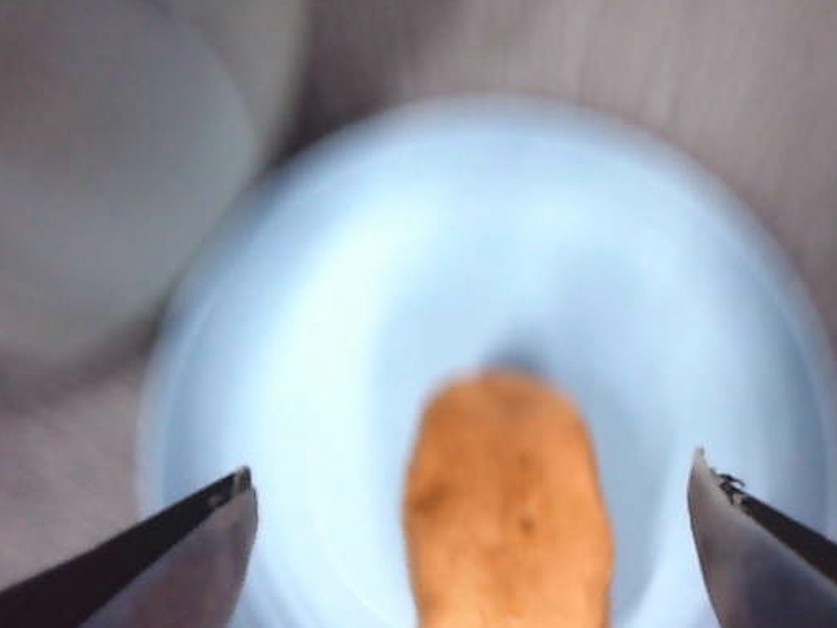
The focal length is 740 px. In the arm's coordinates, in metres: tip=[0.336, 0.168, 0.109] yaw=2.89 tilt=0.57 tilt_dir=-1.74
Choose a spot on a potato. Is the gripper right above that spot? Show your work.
Potato: pixel (508, 546)
Going straight down, the gripper lands at: (485, 490)
Error right in the picture ≈ 0.005 m
Error up in the picture ≈ -0.013 m
Picture right, in the arm's axes = (cos(yaw), sin(yaw)) = (cos(2.89), sin(2.89)) = (-0.969, 0.249)
Picture up, in the arm's axes = (-sin(yaw), cos(yaw)) = (-0.249, -0.969)
Move = error right × picture right + error up × picture up = 0.005 × (-0.969, 0.249) + (-0.013) × (-0.249, -0.969) = (-0.002, 0.014) m
New position = tip + move = (0.336, 0.168) + (-0.002, 0.014) = (0.334, 0.182) m
Distance to move = √((-0.002)² + 0.014²) = 0.014 m
Lined up (within 0.02 m)? 0.014 < 0.02, so yes
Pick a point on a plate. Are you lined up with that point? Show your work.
Plate: pixel (351, 366)
Going straight down, the gripper lands at: (485, 490)
Error right in the picture ≈ -0.045 m
Error up in the picture ≈ 0.039 m
Picture right, in the arm's axes = (cos(yaw), sin(yaw)) = (cos(2.89), sin(2.89)) = (-0.969, 0.249)
Picture up, in the arm's axes = (-sin(yaw), cos(yaw)) = (-0.249, -0.969)
Move = error right × picture right + error up × picture up = -0.045 × (-0.969, 0.249) + 0.039 × (-0.249, -0.969) = (0.034, -0.049) m
New position = tip + move = (0.336, 0.168) + (0.034, -0.049) = (0.370, 0.119) m
Distance to move = √(0.034² + (-0.049)²) = 0.060 m
Lined up (within 0.02 m)? 0.060 ≥ 0.02, so no
